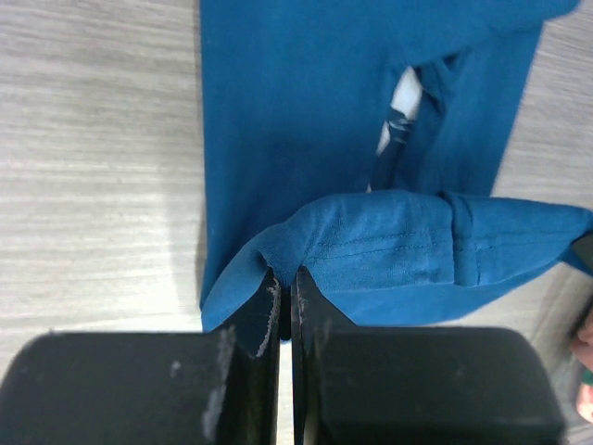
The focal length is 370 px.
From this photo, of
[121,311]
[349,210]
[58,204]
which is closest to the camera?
[349,210]

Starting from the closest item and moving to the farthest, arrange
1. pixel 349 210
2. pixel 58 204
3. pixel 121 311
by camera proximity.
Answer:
pixel 349 210 → pixel 58 204 → pixel 121 311

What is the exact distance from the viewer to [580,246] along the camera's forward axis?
0.207 m

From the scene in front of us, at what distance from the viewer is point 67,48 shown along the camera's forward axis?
0.172 meters

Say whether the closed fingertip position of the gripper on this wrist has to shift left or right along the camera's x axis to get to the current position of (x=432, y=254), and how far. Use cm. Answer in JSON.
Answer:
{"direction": "right", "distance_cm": 6.9}

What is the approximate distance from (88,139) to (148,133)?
0.030m

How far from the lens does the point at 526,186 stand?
296 millimetres

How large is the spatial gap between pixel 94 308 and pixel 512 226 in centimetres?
25.2

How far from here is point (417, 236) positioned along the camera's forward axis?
17.5 cm

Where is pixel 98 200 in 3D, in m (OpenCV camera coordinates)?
(-0.112, -0.013, 0.204)

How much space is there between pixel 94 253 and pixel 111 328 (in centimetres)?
5.7

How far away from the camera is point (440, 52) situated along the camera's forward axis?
0.690 feet

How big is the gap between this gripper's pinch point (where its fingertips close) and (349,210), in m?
0.041

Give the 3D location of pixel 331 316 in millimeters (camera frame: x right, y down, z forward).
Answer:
(8, 22, 89)

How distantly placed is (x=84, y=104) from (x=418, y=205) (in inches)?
6.89

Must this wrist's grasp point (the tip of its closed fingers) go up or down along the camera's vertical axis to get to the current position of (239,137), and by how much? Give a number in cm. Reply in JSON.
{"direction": "up", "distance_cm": 6.8}

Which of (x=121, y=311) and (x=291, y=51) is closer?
(x=291, y=51)

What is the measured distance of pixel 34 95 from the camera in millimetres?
176

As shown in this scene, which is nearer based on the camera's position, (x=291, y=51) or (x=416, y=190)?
(x=291, y=51)

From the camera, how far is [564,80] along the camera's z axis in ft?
0.866

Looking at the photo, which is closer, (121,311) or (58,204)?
(58,204)

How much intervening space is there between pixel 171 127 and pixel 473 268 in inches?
6.93

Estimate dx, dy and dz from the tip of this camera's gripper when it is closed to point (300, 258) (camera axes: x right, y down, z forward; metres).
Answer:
(0.005, -0.004, 0.003)

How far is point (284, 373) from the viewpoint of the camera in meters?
0.083

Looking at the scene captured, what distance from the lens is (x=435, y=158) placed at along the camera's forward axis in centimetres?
23.8

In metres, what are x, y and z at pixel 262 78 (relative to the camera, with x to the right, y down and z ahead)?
(-0.019, -0.081, 0.201)

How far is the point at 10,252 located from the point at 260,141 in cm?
15.4
